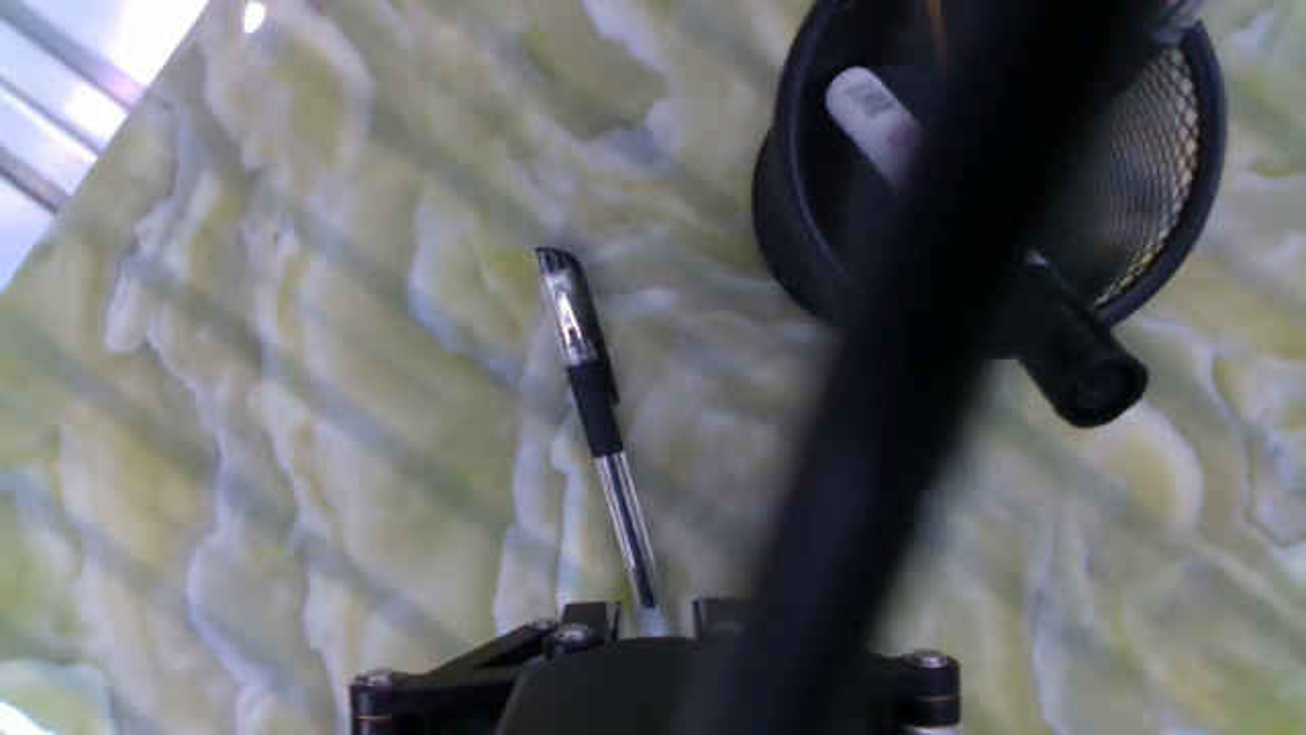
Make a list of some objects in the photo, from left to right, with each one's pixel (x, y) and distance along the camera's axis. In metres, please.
1. white marker: [864, 107], 0.243 m
2. black mesh pen holder: [1141, 194], 0.188 m

